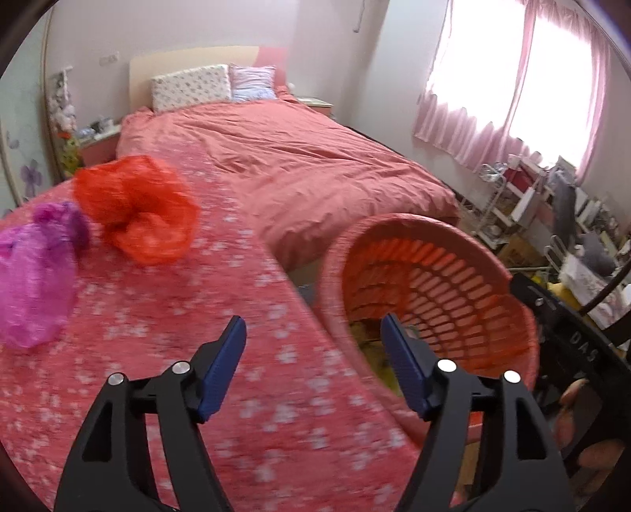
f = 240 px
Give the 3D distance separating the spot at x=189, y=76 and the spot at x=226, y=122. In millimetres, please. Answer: Straight line: 766 mm.
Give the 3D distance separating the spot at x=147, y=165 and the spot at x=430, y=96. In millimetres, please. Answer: Straight line: 2645 mm.
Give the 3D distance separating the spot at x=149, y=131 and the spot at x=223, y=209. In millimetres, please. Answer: Straight line: 1469 mm.
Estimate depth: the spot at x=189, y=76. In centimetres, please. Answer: 136.0 cm.
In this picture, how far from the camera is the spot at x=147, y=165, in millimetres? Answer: I'd say 179 mm.
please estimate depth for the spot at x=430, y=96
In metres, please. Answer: I'd say 1.860 m.
